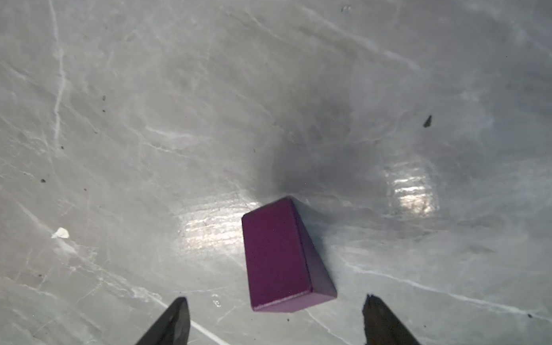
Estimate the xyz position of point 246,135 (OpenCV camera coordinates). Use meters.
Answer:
(-0.014, -0.017, 0.128)

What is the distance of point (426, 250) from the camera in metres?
0.129

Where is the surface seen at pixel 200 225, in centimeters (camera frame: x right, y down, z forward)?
(-4.1, 2.7, 14.7)

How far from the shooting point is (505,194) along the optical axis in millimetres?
115

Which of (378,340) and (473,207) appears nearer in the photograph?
(378,340)

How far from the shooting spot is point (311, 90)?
11.6 cm

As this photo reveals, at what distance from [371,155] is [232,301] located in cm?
11.0

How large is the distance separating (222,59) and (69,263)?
15.7 cm

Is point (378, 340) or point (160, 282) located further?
point (160, 282)

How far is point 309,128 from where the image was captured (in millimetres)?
121

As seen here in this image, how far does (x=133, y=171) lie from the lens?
145 millimetres

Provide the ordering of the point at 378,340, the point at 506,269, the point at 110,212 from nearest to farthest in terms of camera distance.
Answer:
1. the point at 378,340
2. the point at 506,269
3. the point at 110,212

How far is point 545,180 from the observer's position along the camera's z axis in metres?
0.111

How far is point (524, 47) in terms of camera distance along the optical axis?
98 mm

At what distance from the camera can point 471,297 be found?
132 millimetres

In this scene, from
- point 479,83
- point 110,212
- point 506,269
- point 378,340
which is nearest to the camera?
point 378,340

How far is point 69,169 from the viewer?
15.1 cm

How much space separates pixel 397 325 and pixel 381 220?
0.183 ft

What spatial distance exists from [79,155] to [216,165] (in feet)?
0.260

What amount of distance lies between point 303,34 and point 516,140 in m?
0.096

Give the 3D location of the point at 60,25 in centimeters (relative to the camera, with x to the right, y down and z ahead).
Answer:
(-10.5, -6.7, 12.8)

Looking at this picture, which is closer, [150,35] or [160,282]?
[150,35]

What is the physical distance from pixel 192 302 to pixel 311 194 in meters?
0.097
